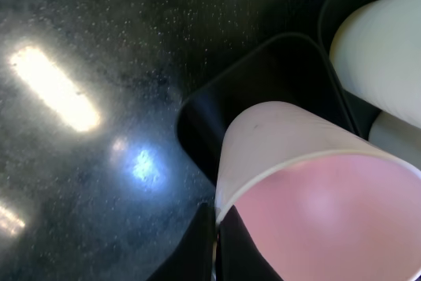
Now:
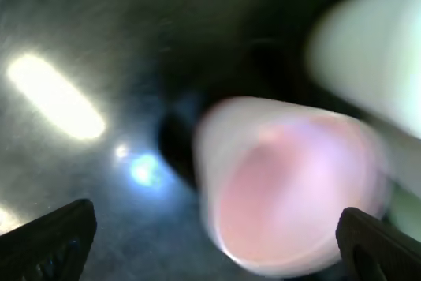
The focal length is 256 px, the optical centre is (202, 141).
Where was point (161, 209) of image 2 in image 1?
[170, 202]
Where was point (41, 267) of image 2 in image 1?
on the gripper
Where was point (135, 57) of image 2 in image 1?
[161, 48]
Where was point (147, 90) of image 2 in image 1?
[169, 82]
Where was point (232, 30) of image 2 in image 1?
[257, 29]
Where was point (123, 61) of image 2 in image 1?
[148, 51]
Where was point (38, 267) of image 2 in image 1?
on the gripper
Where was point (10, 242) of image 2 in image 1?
on the gripper
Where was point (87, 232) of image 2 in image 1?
on the gripper
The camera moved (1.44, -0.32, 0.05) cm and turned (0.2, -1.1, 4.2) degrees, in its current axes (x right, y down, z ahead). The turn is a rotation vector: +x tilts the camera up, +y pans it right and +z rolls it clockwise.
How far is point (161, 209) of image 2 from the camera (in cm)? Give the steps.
In image 1: (170, 202)
Lens distortion: small
With the camera's turn undone = (170, 202) rotated by (-0.2, 1.1, -4.2) degrees = (180, 205)
Parallax in x = 180 - 161 = 19 px
Pixels from centre = 180 - 202 = -22 px
Depth = (focal length × move right - pixels from centre × move ahead) / parallax = (256 × 1.44 - (-22) × 0.05) / 19 = (368.64 - (-1.1)) / 19 = 369.74 / 19 = 19.5 cm
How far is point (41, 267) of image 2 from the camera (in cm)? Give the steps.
In image 1: it moves with the camera, so can't triangulate
Depth by eye ≈ 6.8 cm
